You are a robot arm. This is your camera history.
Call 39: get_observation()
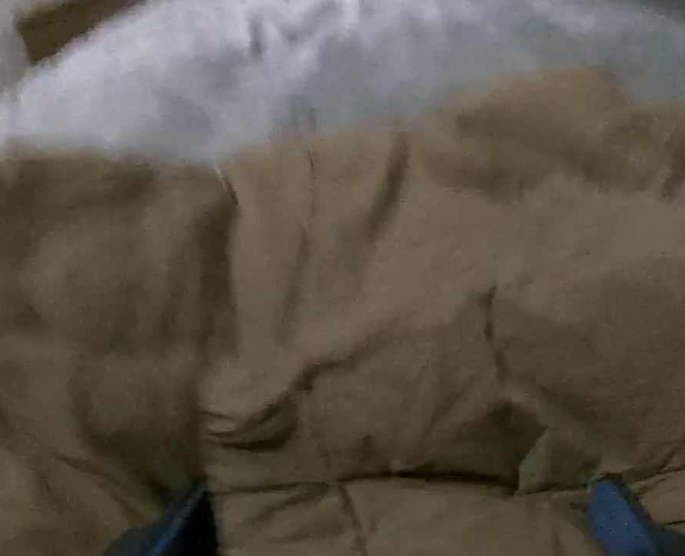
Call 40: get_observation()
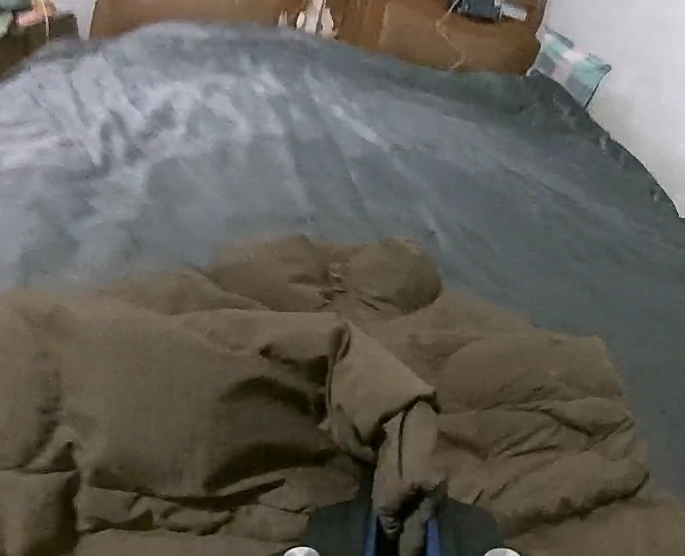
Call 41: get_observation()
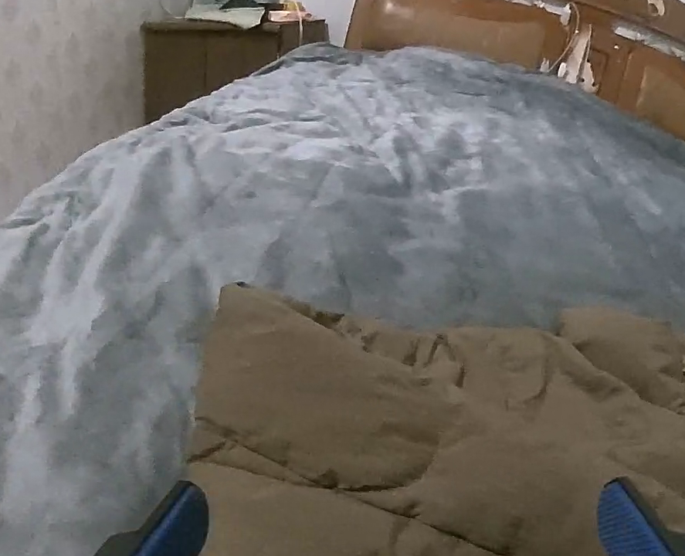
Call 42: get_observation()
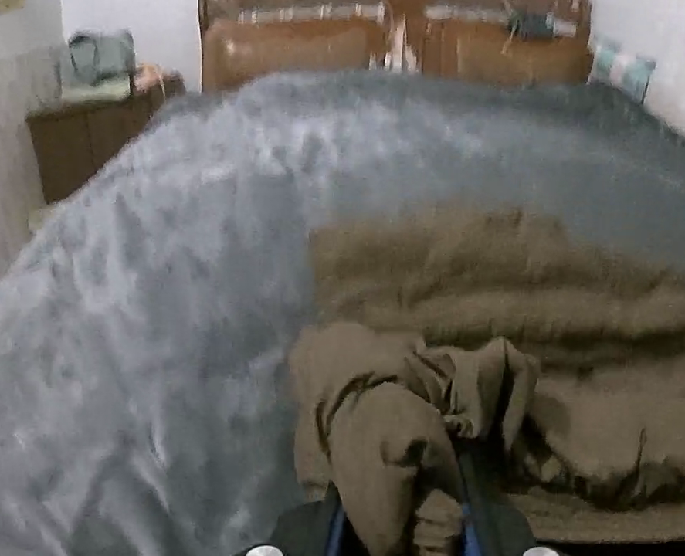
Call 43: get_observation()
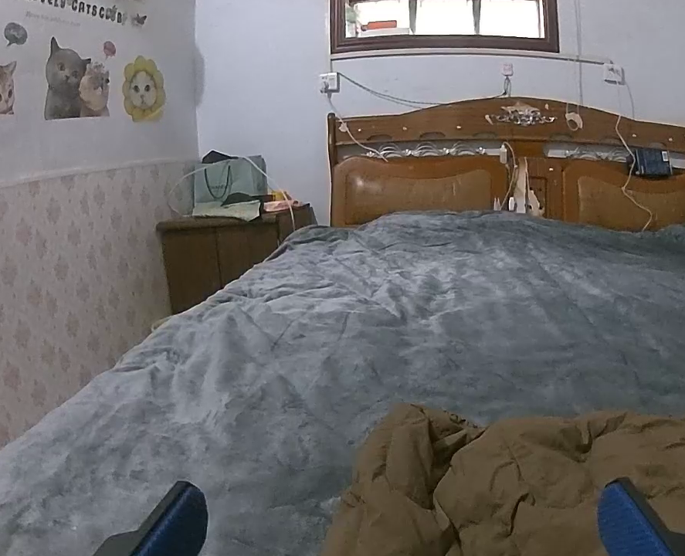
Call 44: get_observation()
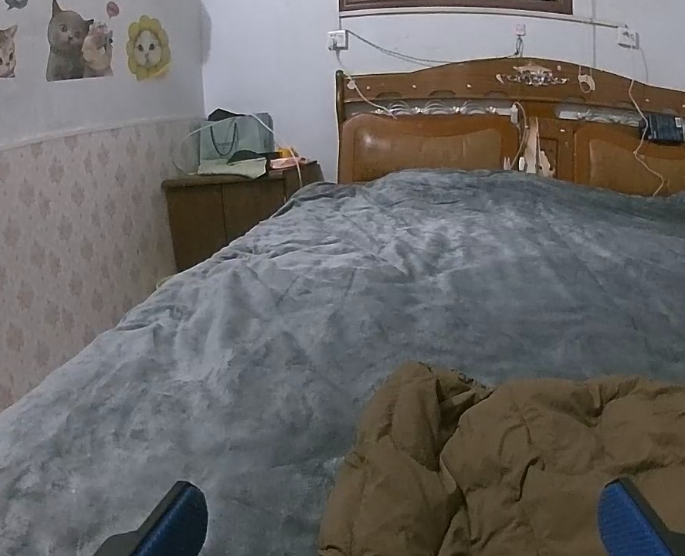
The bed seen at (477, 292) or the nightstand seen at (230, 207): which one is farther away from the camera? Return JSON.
{"value": "nightstand"}
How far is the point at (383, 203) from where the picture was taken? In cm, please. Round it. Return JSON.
{"value_cm": 153}
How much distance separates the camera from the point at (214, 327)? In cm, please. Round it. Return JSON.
{"value_cm": 67}
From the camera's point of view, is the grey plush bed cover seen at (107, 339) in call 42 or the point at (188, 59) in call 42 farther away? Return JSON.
{"value": "point at (188, 59) in call 42"}
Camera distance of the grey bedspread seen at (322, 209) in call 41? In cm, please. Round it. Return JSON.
{"value_cm": 51}
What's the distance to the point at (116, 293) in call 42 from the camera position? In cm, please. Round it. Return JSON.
{"value_cm": 53}
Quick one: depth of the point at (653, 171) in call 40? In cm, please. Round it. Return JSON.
{"value_cm": 120}
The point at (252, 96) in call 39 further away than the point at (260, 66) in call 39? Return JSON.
{"value": false}
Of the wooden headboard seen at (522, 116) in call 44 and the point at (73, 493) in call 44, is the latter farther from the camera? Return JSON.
{"value": false}
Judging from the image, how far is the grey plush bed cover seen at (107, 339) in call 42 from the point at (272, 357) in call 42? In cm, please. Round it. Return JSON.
{"value_cm": 18}
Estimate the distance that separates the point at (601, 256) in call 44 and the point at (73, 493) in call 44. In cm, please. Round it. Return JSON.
{"value_cm": 109}
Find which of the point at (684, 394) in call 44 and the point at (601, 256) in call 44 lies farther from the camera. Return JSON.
{"value": "point at (601, 256) in call 44"}
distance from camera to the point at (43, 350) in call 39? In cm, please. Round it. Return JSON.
{"value_cm": 11}
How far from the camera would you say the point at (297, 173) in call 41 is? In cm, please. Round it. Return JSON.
{"value_cm": 58}
